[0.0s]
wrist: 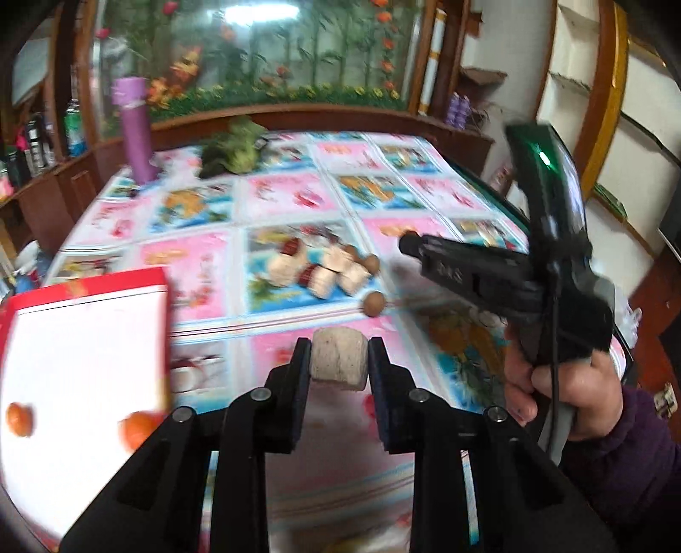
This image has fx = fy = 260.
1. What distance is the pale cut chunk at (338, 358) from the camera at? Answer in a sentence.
The camera is 0.109m from the pale cut chunk at (338, 358).
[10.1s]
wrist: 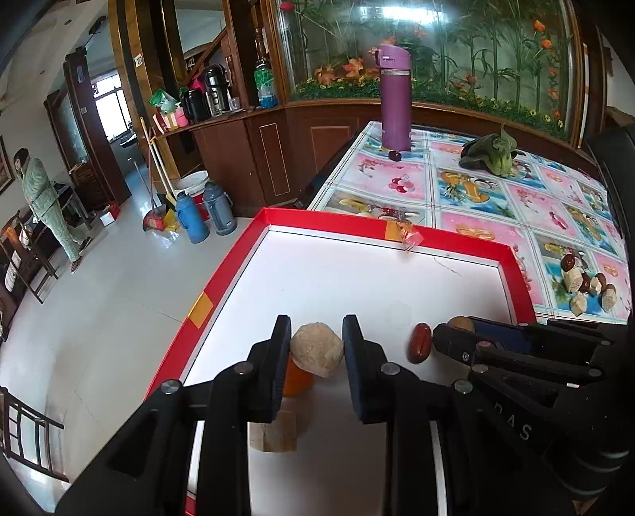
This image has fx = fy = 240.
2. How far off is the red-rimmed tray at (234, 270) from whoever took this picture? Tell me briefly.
0.210m or so.
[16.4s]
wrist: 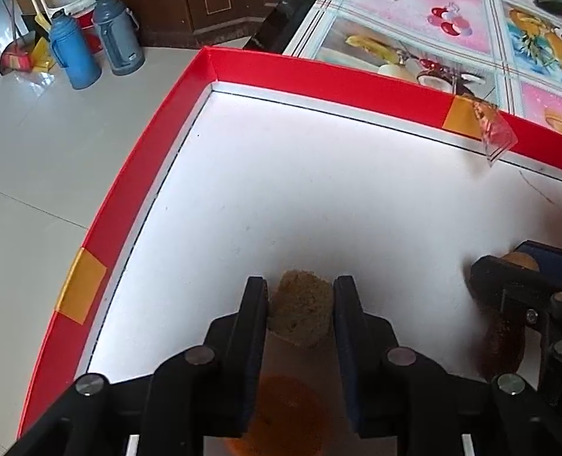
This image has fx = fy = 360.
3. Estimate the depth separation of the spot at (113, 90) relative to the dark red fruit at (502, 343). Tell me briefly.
1.210m, approximately.
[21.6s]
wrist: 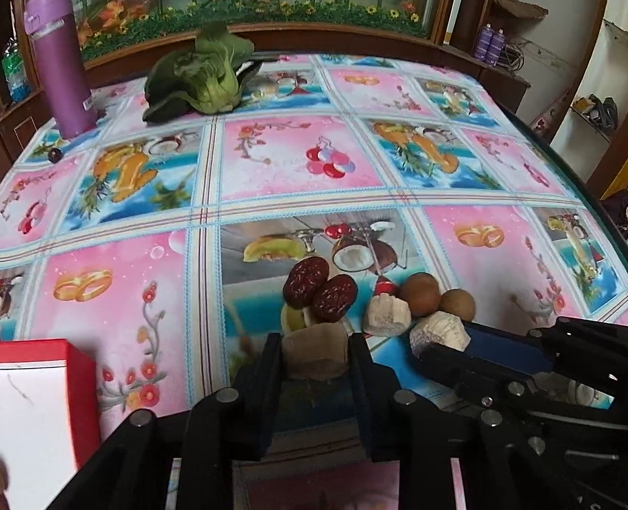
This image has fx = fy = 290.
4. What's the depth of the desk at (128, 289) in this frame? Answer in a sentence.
I'd estimate 0.148m.
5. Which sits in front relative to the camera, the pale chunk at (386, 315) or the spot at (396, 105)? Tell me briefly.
Should be the pale chunk at (386, 315).
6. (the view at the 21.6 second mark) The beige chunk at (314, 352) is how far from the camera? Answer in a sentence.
Its depth is about 0.105m.
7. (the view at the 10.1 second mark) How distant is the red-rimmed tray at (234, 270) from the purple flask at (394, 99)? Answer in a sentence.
They're about 0.422m apart.
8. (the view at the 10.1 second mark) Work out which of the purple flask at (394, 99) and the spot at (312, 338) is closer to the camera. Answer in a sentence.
The closer one is the spot at (312, 338).
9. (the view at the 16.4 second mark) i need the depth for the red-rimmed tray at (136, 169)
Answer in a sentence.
That's 0.136m.
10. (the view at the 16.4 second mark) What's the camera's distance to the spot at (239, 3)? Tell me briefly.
About 1.284m.
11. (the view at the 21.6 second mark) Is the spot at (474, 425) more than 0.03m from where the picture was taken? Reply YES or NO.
YES
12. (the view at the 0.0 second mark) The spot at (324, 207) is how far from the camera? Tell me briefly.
0.351m from the camera.
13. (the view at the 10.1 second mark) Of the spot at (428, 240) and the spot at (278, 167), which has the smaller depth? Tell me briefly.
The spot at (428, 240).
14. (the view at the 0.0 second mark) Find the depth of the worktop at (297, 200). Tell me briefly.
Roughly 0.361m.
